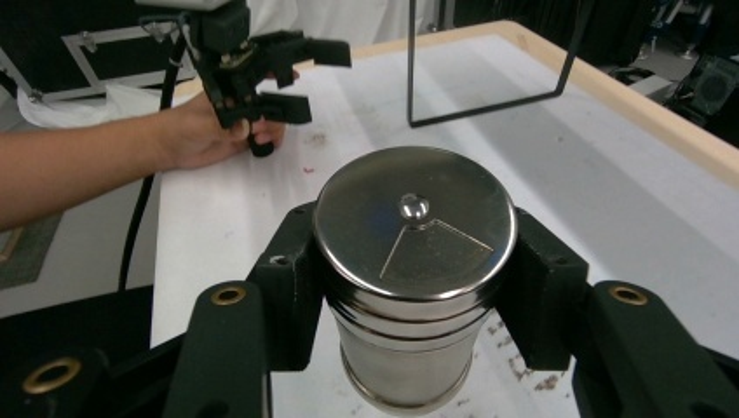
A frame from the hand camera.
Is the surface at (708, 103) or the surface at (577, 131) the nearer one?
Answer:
Should be the surface at (577, 131).
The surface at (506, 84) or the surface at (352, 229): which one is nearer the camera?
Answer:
Looks like the surface at (352, 229).
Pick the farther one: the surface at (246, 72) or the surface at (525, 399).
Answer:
Looks like the surface at (246, 72).
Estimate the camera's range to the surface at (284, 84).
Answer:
That's 386 millimetres.
